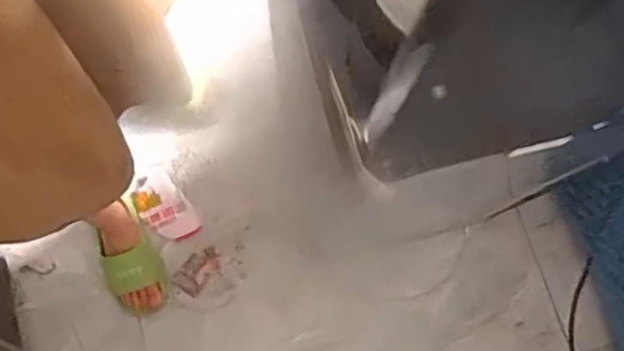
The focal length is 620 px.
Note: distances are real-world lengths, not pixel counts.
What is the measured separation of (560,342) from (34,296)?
1.105m

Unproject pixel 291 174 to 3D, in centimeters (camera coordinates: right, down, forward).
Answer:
(-4.5, -0.2, 134.6)

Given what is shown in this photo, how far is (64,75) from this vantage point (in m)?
0.672

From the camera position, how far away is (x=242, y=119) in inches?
53.59

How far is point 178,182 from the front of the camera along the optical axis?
4.460 feet

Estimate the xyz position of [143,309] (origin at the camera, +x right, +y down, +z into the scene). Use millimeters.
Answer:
(-349, 278, 1293)

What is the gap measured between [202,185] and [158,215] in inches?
4.48

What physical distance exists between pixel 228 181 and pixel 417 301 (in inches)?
18.70

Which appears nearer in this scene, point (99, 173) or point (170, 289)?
point (99, 173)

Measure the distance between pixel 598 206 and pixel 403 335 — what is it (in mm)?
451

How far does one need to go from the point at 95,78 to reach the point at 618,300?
3.313 feet

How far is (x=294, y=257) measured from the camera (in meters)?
1.320

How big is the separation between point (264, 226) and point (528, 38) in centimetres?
91.3

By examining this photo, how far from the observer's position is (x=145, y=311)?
1295 millimetres

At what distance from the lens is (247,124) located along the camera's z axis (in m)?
1.359

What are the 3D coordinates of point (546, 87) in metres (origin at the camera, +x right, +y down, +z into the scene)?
(0.184, -0.069, 0.491)

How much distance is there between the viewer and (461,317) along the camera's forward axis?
50.88 inches

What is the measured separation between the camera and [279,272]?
1.314 metres

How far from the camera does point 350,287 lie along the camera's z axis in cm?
130.3

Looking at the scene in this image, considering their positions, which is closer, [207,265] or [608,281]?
[608,281]

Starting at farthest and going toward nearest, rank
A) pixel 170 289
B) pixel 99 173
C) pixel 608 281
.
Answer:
1. pixel 170 289
2. pixel 608 281
3. pixel 99 173

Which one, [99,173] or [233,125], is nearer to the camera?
[99,173]

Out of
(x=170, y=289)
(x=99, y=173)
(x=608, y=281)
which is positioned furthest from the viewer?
(x=170, y=289)
